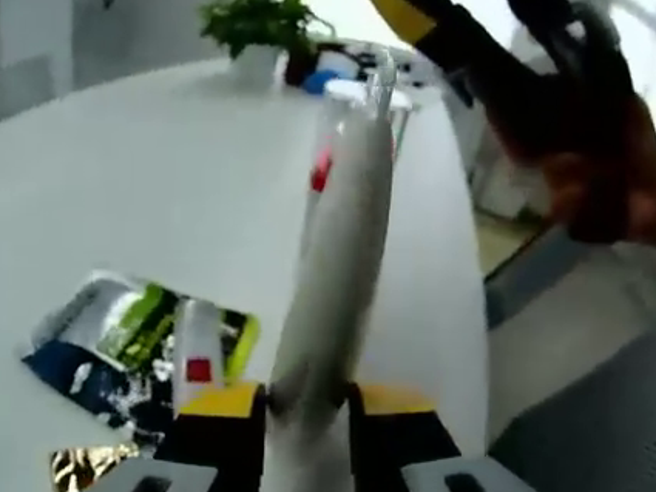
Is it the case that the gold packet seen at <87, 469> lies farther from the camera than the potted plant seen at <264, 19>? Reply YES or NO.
NO
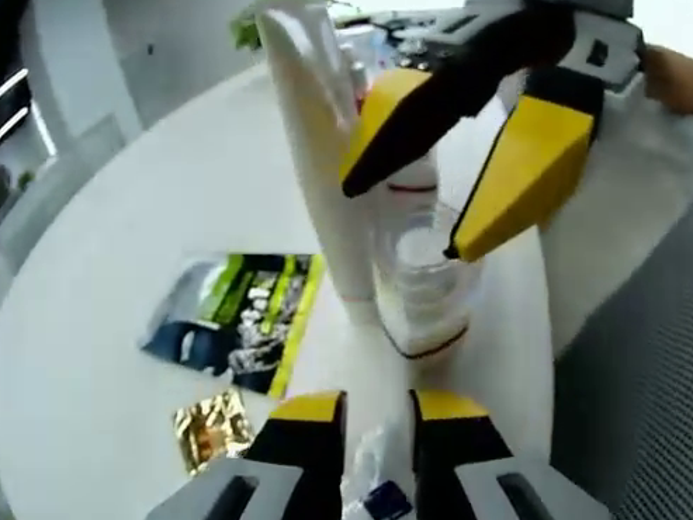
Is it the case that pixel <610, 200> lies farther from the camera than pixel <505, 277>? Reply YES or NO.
YES
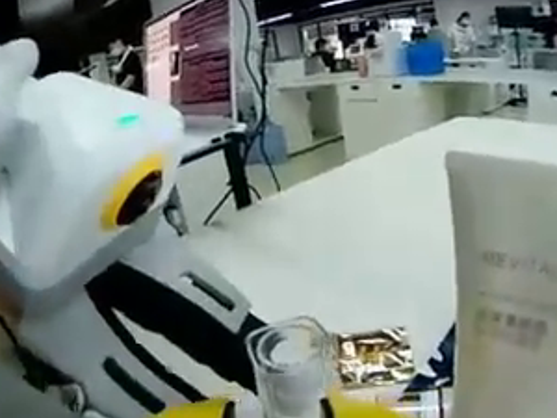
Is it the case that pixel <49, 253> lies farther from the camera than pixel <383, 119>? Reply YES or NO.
NO
